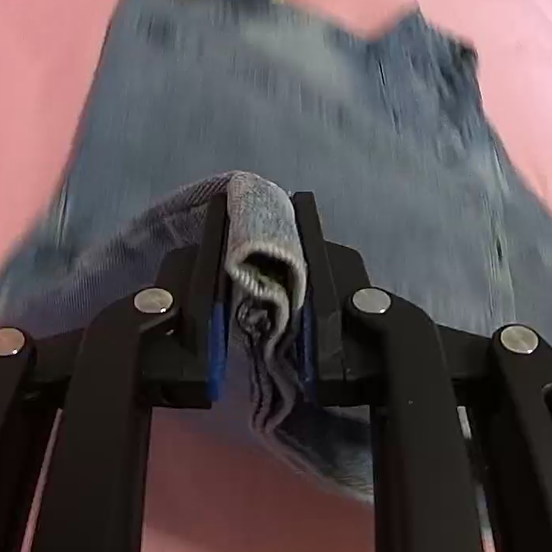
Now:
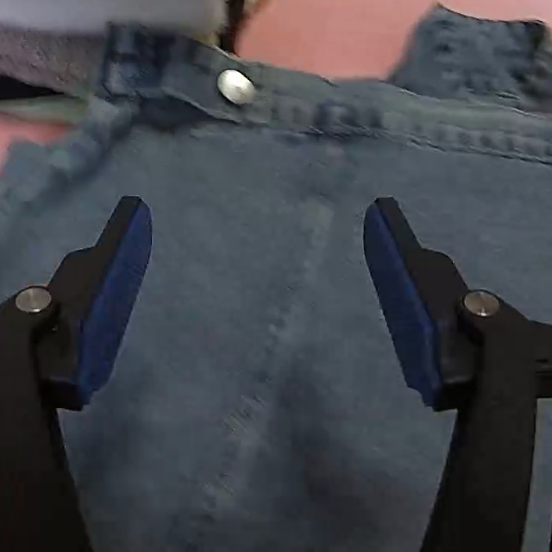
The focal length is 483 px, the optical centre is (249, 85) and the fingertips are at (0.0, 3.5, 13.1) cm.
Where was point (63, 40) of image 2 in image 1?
out of view
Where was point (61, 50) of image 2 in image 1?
out of view
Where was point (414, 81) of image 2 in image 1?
[385, 43]
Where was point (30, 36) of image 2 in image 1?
out of view
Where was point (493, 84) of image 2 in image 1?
[428, 66]
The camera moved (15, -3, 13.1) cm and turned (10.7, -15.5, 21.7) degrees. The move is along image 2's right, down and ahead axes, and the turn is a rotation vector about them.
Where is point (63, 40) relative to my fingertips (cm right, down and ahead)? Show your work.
Same point in image 1: out of view, so can't triangulate
Estimated depth ≈ 29.0 cm
Right of the camera ≈ -11.9 cm
Down from the camera ≈ -2.9 cm
Offset = (right, down, depth) - fingertips = (-11.9, -2.9, 29.0) - (0.0, 3.5, 13.1) = (-11.9, -6.4, 15.9) cm
Would the fingertips close on that exact spot? no
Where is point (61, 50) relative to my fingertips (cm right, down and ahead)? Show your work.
Same point in image 1: out of view, so can't triangulate
Estimated depth ≈ 29.4 cm
Right of the camera ≈ -12.2 cm
Down from the camera ≈ -2.3 cm
Offset = (right, down, depth) - fingertips = (-12.2, -2.3, 29.4) - (0.0, 3.5, 13.1) = (-12.2, -5.8, 16.3) cm
Would the fingertips close on that exact spot? no
